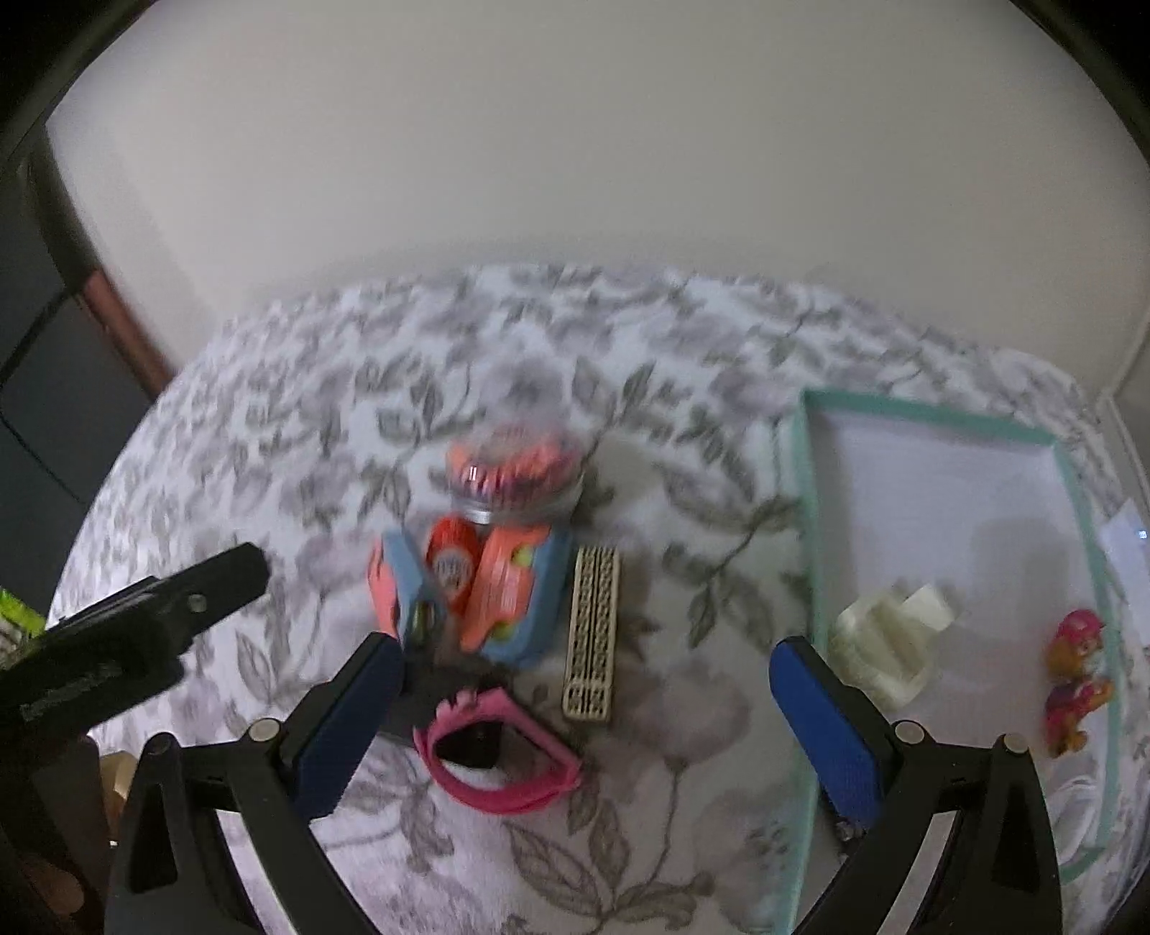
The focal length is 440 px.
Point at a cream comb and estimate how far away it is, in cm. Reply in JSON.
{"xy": [594, 634], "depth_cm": 18.4}
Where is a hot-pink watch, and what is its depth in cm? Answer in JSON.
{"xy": [504, 763], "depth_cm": 17.0}
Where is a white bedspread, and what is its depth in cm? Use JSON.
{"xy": [302, 447], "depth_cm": 30.3}
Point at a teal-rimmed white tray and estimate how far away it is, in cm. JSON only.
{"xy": [816, 547], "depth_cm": 17.4}
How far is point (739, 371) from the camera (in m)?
0.266
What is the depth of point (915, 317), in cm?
28.7
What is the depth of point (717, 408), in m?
0.257
